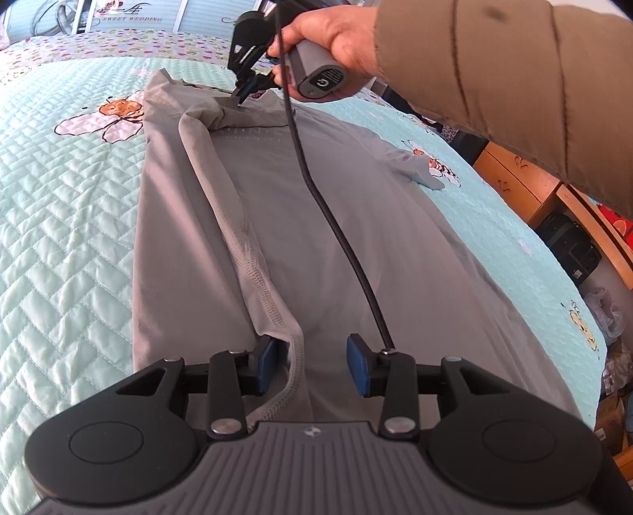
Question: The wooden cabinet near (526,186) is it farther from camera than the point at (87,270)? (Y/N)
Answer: Y.

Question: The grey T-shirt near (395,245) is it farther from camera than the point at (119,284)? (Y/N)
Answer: Y.

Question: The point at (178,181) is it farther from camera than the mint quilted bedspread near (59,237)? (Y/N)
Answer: Y.

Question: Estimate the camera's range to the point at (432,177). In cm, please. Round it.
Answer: Roughly 48 centimetres.

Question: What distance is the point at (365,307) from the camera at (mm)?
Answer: 195 millimetres, roughly.

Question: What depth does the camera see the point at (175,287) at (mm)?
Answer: Roughly 147 millimetres.

